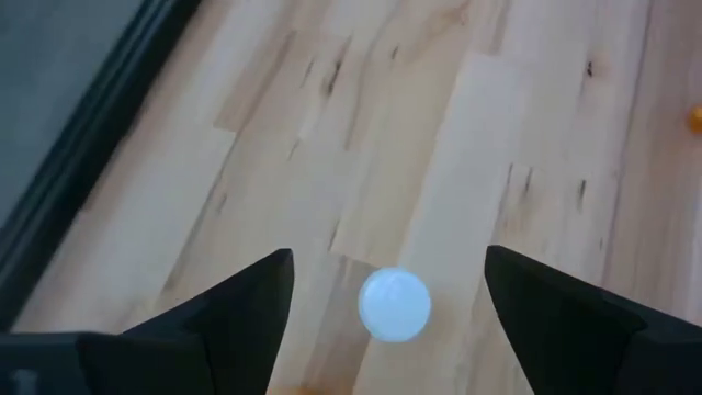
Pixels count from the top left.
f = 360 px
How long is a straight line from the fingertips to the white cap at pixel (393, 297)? 0.024 meters.
